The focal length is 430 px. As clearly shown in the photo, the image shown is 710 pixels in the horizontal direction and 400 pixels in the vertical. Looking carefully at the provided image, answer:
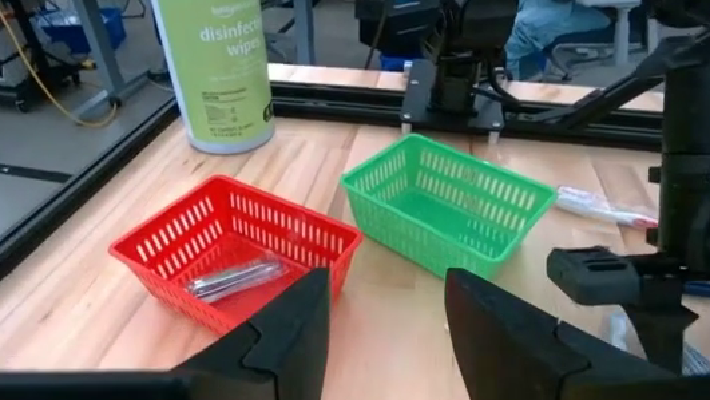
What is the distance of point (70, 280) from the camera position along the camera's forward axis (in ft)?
1.16

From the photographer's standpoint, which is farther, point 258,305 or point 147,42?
point 147,42

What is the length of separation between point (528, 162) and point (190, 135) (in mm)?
395

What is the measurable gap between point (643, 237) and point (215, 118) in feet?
1.47

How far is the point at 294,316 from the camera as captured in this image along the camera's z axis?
0.08 meters

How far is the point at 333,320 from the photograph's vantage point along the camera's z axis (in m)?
0.33

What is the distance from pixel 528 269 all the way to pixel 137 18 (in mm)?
4182

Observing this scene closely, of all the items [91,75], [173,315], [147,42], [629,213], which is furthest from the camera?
[147,42]

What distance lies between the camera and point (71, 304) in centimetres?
33.6

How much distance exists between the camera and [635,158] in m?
0.51

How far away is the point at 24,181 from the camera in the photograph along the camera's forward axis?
194.2 centimetres

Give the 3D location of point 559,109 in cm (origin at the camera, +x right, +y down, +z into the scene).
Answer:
(25.3, -11.2, 54.0)

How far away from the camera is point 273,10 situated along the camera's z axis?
3330 mm

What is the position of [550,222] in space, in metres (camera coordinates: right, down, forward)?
(0.188, 0.022, 0.417)

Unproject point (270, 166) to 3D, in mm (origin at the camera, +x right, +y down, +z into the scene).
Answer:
(-96, -38, 493)

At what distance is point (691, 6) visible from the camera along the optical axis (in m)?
0.23

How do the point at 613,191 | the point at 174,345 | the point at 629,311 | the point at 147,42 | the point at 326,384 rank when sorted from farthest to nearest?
the point at 147,42 > the point at 613,191 > the point at 174,345 > the point at 326,384 > the point at 629,311

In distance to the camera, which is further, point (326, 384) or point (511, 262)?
point (511, 262)

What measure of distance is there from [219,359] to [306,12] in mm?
2383

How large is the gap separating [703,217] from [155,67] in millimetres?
3153

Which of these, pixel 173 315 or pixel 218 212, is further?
pixel 218 212

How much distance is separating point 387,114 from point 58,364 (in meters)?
0.42

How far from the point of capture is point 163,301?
0.33 m
